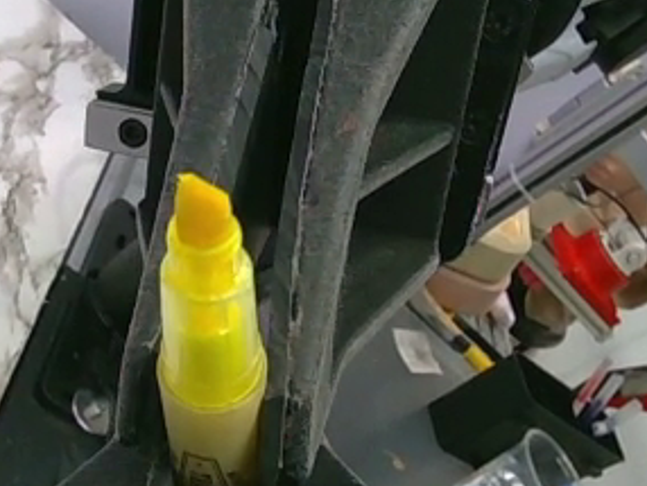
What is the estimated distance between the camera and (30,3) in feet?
2.293

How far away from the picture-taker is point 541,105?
80.6 centimetres

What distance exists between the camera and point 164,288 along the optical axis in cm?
7.9

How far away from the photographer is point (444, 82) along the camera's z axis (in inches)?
5.89

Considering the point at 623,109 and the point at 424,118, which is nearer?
the point at 424,118

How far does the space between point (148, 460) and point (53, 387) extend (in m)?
0.407

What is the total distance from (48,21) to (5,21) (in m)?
0.054

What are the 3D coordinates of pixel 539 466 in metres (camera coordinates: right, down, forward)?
(0.184, 0.192, 0.760)

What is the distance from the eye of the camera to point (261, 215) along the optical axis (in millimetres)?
111

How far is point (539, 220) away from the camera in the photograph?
1.126 m

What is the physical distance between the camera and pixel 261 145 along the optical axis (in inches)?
4.43

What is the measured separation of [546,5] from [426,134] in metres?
0.170

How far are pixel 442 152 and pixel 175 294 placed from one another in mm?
86

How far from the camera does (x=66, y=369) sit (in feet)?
1.633

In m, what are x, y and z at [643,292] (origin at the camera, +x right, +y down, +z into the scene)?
(0.559, 0.088, 1.583)

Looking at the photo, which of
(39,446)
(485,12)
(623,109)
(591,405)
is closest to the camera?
(485,12)

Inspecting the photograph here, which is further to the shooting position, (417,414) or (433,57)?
(417,414)

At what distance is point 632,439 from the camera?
2.783 meters

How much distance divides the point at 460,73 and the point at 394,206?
0.081 ft

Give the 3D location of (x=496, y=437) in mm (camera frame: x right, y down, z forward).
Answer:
(155, 175, 801)

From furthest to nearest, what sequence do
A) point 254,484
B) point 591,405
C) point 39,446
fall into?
point 591,405, point 39,446, point 254,484

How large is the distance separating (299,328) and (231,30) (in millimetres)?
40

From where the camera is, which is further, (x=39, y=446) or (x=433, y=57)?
(x=39, y=446)
